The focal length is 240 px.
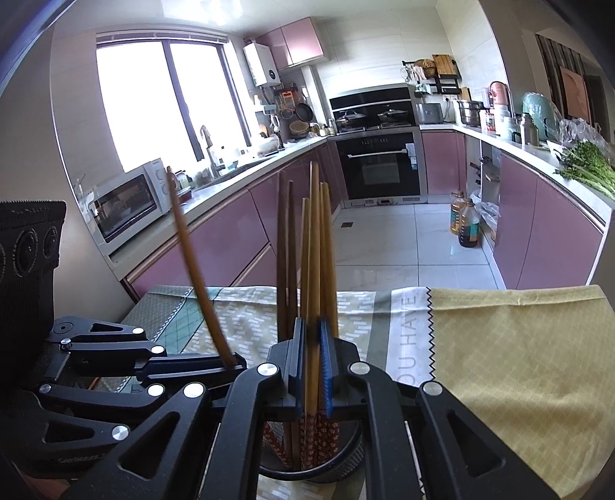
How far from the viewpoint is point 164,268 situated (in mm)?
667

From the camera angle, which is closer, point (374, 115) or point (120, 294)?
point (120, 294)

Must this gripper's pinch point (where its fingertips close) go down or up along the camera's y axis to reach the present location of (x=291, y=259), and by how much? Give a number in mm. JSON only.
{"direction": "up", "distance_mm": 41}

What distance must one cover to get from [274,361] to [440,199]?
7.907 ft

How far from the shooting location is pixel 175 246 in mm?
707

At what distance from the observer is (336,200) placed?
2.303 m

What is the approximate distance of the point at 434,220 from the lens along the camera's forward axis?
1809 mm

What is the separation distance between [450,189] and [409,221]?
0.598 m

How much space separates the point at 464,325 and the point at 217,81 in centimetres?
250.3

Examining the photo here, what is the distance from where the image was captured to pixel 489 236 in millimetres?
1199

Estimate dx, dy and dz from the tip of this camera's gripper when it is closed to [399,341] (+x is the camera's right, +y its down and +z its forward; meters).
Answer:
(0.100, 0.047, 0.111)

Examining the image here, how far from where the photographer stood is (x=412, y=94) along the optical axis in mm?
1796

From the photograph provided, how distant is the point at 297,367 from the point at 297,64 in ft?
9.332

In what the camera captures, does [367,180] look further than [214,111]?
Yes

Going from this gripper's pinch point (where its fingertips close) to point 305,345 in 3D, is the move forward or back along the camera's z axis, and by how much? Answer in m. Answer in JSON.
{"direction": "back", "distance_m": 0.027}

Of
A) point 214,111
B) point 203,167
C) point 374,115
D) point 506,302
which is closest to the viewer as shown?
point 506,302

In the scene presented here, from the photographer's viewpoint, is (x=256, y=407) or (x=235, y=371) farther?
(x=235, y=371)

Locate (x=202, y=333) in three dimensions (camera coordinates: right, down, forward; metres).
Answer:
(-0.168, 0.106, 0.335)

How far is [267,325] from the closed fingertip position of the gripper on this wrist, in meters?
0.202

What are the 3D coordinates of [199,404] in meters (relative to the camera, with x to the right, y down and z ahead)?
(-0.035, 0.043, 0.059)

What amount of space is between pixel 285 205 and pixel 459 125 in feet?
6.904

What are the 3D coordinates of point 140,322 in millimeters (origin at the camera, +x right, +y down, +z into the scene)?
(-359, 120, 401)

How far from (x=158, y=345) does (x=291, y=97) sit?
2.849 m

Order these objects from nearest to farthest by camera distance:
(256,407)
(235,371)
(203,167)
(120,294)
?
(256,407) < (235,371) < (120,294) < (203,167)

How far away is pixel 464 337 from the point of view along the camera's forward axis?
210mm

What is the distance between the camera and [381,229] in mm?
1916

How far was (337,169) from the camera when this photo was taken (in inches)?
87.02
